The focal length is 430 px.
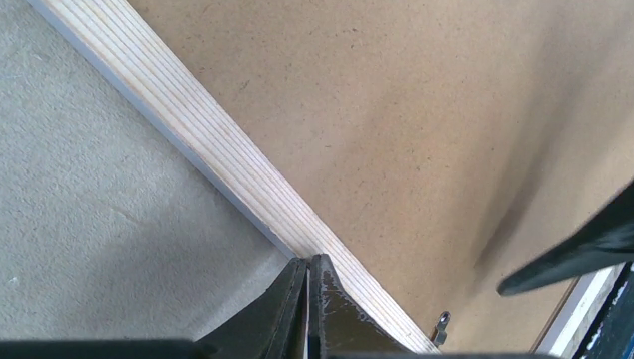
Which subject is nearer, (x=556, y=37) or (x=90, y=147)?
(x=90, y=147)

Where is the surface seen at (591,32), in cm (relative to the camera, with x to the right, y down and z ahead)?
(15.5, -8.3, 23.7)

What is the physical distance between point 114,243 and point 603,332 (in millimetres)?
355

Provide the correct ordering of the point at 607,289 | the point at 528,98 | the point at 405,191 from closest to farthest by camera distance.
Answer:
the point at 405,191
the point at 528,98
the point at 607,289

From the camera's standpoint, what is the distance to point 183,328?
0.149 meters

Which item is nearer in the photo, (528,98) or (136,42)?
(136,42)

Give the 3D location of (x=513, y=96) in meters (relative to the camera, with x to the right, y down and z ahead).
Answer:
(0.097, -0.041, 0.209)

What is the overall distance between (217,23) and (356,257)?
0.320 ft

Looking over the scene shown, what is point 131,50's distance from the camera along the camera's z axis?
4.58 inches

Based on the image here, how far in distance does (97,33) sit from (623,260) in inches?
8.41

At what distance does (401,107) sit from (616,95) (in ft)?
0.589

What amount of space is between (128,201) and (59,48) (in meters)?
0.046

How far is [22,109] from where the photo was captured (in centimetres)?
11.6

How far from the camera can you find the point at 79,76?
0.399 feet

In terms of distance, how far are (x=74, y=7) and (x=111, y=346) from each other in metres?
0.103

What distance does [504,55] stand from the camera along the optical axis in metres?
0.201

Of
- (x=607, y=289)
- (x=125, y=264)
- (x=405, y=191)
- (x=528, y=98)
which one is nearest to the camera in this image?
(x=125, y=264)

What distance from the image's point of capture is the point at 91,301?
0.132 metres

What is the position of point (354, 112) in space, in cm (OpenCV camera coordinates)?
(1.4, -2.5, 16.1)

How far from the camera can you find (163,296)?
0.143 m

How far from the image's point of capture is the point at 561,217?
0.250m

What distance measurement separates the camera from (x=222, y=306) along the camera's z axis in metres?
0.154

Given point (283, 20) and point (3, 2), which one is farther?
point (283, 20)
